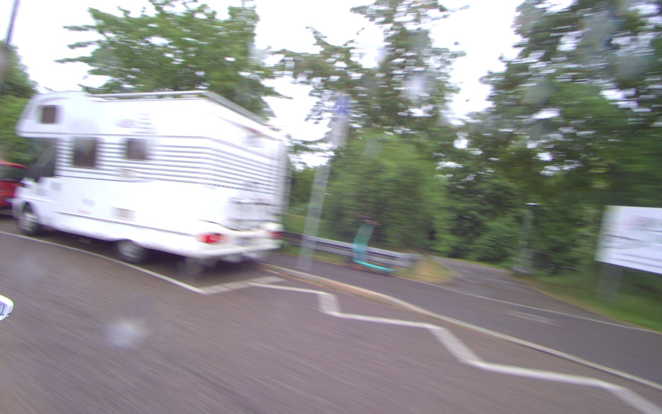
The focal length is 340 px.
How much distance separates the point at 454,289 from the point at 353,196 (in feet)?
10.9

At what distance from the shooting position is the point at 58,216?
704cm

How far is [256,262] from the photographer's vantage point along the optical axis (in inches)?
289

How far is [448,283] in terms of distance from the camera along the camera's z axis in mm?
8706

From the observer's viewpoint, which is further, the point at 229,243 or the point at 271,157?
the point at 271,157

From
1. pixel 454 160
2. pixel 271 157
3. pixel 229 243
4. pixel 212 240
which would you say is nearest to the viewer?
pixel 212 240

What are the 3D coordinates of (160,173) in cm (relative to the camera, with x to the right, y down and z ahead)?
(-288, -68, 569)

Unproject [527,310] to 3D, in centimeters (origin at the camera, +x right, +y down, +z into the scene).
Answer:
(365, 169, 636)

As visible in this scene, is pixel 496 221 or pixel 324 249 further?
pixel 496 221

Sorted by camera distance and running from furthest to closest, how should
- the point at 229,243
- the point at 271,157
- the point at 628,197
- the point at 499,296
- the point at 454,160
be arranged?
the point at 454,160 > the point at 628,197 > the point at 499,296 > the point at 271,157 > the point at 229,243

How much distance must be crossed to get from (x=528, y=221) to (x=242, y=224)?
85.3ft

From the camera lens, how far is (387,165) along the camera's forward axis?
8.26 meters

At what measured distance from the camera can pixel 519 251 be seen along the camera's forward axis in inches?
867

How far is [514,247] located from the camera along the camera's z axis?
22.3 metres

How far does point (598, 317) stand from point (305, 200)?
1169 cm

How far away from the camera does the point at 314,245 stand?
347 inches

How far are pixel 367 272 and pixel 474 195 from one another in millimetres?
23321

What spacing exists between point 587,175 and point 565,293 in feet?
16.6

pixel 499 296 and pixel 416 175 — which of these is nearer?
pixel 499 296

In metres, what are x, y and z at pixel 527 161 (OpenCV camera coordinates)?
(7.39, -2.00, 12.90)

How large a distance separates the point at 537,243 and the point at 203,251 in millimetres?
27592

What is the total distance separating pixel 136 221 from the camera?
590 cm

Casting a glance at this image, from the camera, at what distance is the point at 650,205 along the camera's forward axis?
756 cm
